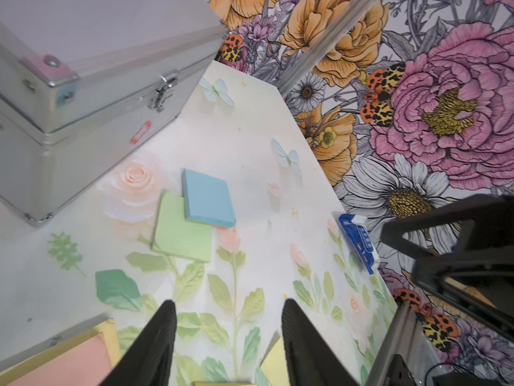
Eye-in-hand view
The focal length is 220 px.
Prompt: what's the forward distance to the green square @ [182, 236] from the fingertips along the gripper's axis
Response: About 16.4 cm along the axis.

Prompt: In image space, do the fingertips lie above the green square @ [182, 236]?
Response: No.

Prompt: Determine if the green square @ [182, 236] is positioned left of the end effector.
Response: Yes.

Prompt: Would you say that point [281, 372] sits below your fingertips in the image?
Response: Yes.

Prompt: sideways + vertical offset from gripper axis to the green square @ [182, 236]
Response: Move the gripper 6.3 cm left and 9.3 cm down.

